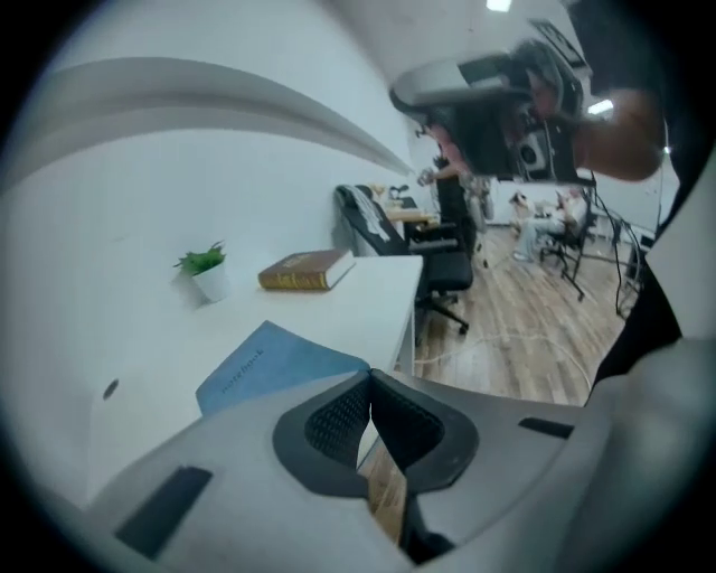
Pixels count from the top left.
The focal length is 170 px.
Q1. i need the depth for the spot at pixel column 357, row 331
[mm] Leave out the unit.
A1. 241

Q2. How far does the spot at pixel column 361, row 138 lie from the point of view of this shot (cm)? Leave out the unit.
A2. 118.8

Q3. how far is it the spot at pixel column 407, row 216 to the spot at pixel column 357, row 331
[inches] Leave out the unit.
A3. 57.7

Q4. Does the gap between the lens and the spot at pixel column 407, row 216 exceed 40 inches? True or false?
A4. True

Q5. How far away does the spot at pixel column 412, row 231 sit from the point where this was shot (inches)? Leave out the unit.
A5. 74.8

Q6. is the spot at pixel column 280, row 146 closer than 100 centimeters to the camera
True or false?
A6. True

